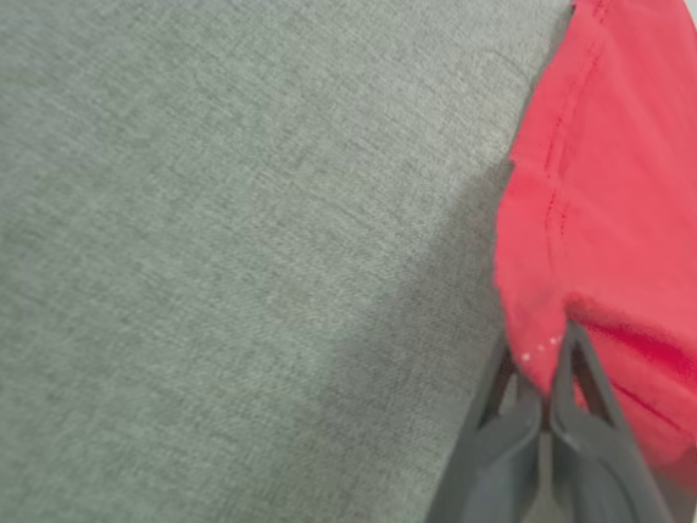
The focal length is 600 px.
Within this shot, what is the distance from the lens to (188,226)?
0.138 meters

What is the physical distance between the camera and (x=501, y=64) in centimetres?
21.1

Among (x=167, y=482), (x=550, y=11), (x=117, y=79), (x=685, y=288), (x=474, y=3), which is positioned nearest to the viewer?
(x=167, y=482)

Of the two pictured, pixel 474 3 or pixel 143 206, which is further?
pixel 474 3

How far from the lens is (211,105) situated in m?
0.152

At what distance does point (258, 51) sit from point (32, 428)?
0.328ft

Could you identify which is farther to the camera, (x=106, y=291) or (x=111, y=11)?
(x=111, y=11)

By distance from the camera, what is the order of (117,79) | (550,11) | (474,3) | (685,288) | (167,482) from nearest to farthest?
(167,482), (117,79), (685,288), (474,3), (550,11)

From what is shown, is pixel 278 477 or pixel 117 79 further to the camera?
pixel 117 79

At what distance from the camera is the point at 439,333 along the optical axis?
14.9cm

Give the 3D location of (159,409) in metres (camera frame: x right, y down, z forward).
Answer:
(-0.034, 0.028, 0.122)

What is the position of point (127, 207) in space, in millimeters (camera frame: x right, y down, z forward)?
(-42, -10, 135)

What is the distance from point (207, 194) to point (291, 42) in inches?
2.13

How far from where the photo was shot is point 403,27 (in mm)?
194

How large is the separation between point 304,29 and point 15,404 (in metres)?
0.114

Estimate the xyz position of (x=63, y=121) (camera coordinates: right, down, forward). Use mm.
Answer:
(-54, -27, 138)

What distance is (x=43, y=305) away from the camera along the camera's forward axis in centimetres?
12.3

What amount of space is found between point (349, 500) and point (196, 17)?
11.9cm

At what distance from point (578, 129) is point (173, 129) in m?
0.125

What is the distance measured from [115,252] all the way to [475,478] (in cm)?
9.0

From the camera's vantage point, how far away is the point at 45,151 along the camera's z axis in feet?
0.440

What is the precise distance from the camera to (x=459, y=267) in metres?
0.159

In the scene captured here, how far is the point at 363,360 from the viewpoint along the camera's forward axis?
139 mm
